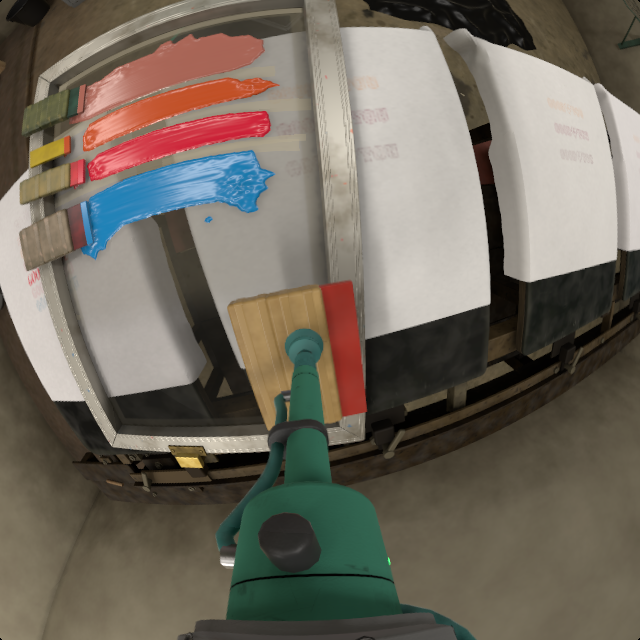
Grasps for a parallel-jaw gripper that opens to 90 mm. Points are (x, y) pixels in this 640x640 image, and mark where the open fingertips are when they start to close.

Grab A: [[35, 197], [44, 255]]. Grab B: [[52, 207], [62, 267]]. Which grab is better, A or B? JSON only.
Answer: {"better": "B", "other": "finger_hits_object"}

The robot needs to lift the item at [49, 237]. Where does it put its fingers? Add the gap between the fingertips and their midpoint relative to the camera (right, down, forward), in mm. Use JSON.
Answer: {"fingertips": [[58, 206], [67, 263]], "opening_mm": 80, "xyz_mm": [-340, -112, 231]}

